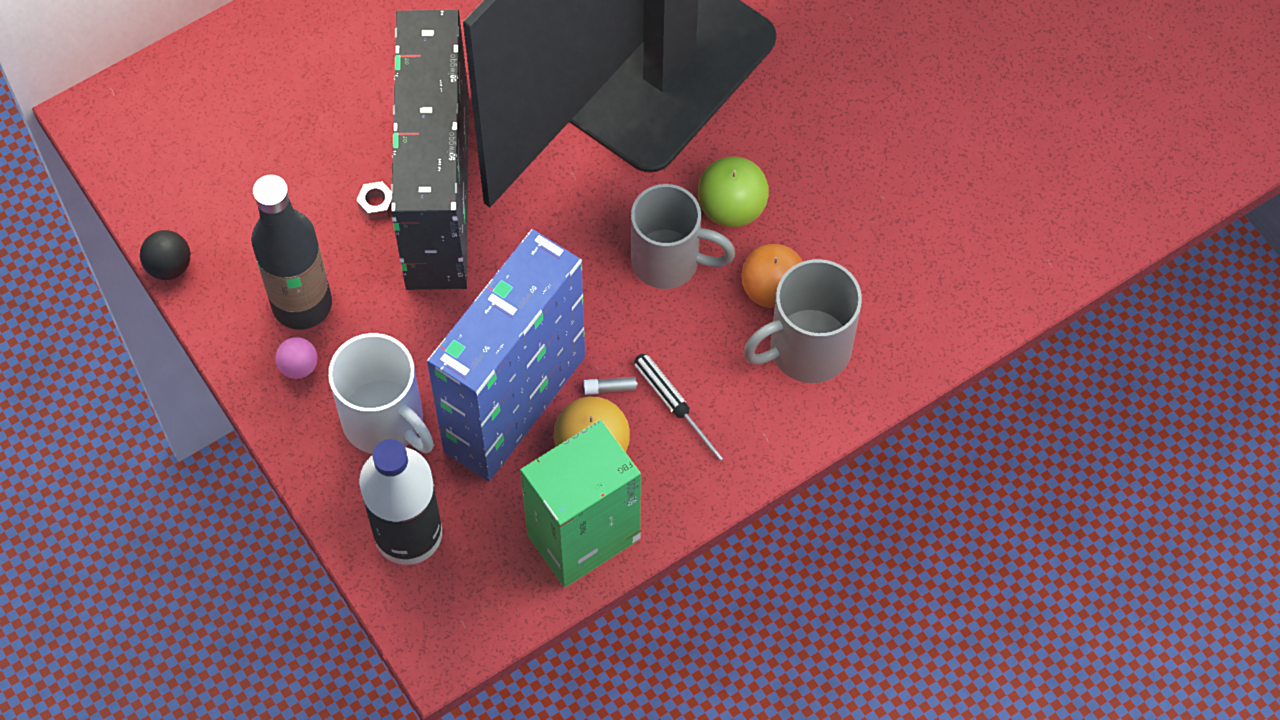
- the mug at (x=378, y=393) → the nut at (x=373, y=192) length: 0.22 m
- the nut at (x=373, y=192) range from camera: 2.44 m
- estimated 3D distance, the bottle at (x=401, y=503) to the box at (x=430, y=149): 0.35 m
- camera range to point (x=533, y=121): 2.32 m
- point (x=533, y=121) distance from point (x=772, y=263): 0.27 m
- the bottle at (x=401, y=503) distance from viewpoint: 2.16 m
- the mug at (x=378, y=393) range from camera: 2.36 m
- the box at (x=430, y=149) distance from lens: 2.29 m
